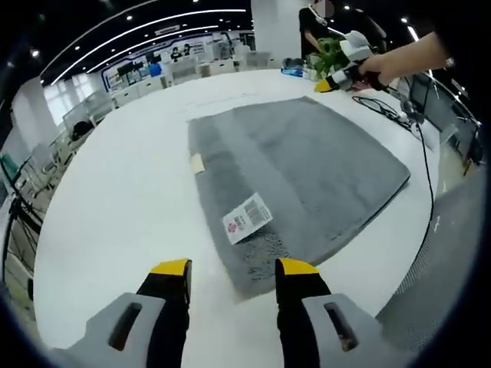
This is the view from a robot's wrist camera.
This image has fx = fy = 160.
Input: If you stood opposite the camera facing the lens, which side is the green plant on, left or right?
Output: left
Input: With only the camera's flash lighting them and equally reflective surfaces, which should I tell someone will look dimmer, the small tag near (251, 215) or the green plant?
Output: the green plant
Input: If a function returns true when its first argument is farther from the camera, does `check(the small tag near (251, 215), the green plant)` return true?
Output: no
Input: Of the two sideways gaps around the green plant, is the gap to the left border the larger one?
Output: yes
